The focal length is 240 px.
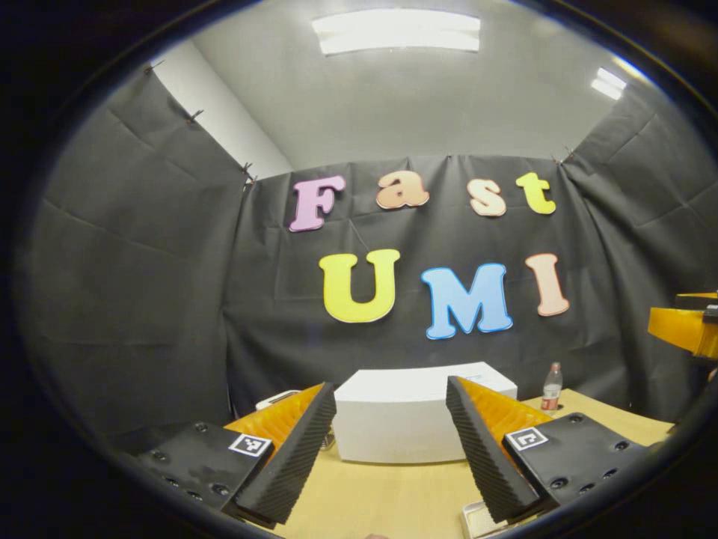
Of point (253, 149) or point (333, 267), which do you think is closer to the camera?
point (333, 267)

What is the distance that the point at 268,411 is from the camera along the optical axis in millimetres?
100

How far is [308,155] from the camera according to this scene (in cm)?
268.5

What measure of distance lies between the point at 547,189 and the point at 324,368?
1577 mm

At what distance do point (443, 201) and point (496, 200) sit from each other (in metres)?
0.286

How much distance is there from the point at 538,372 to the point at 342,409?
2.744ft

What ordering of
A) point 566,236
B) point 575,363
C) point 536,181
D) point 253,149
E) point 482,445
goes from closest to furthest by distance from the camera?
point 482,445 < point 575,363 < point 566,236 < point 536,181 < point 253,149

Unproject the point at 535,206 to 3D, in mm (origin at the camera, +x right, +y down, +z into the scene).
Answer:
(907, -388, 961)

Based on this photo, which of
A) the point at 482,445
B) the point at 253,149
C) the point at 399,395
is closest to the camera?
the point at 482,445

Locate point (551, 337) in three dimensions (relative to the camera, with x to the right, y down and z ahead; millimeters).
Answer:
(824, 332, 747)

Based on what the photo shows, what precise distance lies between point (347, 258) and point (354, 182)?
20.25 inches

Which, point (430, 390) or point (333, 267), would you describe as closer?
point (430, 390)

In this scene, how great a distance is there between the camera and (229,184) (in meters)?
1.169

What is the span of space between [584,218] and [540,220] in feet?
1.094

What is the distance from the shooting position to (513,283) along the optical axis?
880mm

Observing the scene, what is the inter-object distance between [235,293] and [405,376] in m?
0.894

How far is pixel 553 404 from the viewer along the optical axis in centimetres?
46.2

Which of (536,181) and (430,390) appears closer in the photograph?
(430,390)

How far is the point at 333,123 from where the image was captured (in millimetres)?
2174

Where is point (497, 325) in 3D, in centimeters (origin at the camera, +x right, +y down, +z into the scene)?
(56.6, 26.1, 84.0)

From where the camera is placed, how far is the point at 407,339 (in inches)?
35.55

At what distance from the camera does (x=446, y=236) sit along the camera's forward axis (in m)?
1.006

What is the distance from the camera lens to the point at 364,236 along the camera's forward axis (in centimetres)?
109.8
